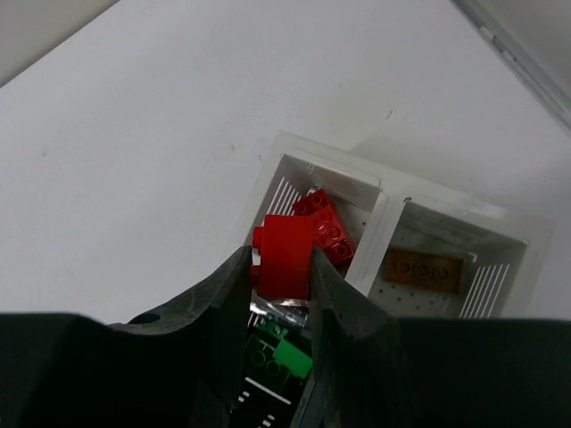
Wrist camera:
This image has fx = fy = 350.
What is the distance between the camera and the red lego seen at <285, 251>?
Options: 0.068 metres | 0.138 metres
0.138 metres
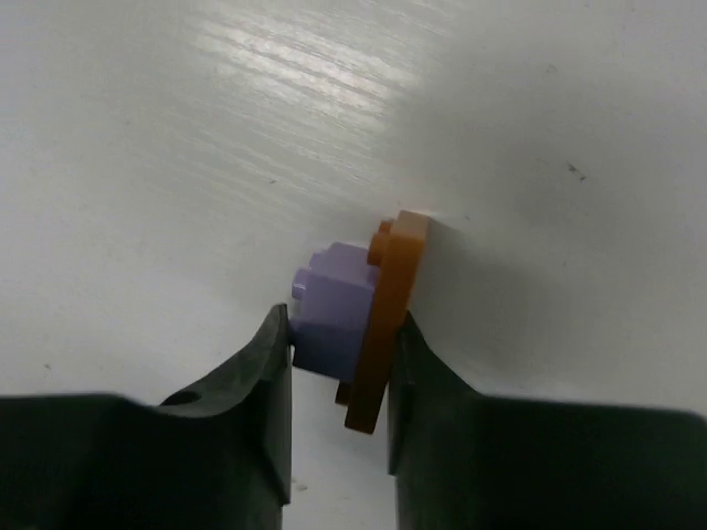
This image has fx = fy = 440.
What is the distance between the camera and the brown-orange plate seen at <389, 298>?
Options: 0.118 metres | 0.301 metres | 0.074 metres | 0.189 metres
0.118 metres
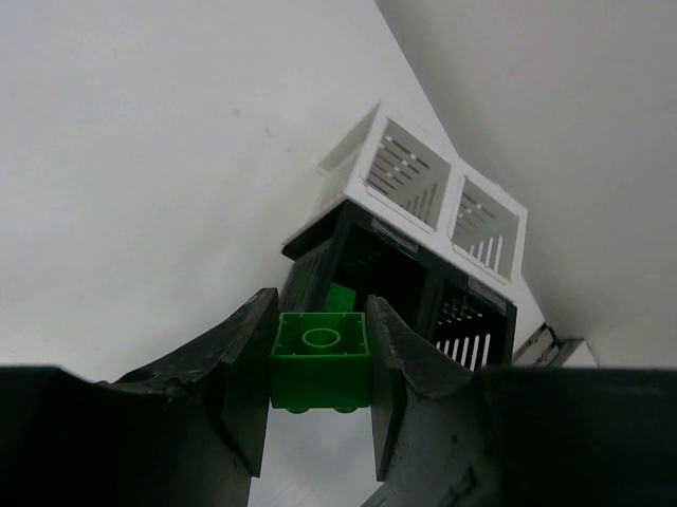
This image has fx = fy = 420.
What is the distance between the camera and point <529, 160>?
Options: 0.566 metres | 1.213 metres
0.566 metres
